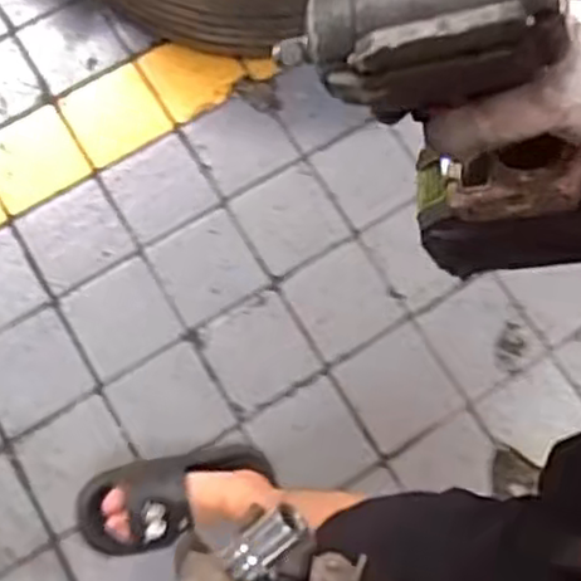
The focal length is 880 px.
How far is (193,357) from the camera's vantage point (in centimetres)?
134.7

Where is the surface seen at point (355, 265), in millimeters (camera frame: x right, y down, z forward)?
(101, -39, 1388)

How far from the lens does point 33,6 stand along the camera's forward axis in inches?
61.10

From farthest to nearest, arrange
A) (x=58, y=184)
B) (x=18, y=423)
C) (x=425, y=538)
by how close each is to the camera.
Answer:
(x=58, y=184)
(x=18, y=423)
(x=425, y=538)

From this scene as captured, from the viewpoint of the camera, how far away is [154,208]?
1411mm

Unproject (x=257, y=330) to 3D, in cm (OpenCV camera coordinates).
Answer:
(-5.2, 6.0, 136.3)

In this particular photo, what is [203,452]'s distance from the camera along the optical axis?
1.30m

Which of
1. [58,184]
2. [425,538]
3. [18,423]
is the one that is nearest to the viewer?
[425,538]

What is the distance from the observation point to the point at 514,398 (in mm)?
1345

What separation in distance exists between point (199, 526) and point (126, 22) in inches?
33.86

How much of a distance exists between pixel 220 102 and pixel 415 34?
3.747ft

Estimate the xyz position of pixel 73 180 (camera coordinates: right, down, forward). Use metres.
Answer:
(-0.363, -0.184, 1.456)

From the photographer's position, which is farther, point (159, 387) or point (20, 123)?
point (20, 123)

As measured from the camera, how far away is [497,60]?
380mm

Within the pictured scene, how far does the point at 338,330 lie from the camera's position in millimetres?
1365

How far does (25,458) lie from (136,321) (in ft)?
0.83

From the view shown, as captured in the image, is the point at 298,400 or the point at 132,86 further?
the point at 132,86

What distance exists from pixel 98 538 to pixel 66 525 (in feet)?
0.46

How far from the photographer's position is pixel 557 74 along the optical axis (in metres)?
0.41

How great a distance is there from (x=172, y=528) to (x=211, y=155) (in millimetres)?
594

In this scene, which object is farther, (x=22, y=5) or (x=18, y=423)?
(x=22, y=5)

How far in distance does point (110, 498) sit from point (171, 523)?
0.09 m

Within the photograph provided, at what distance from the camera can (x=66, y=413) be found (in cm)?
132.7
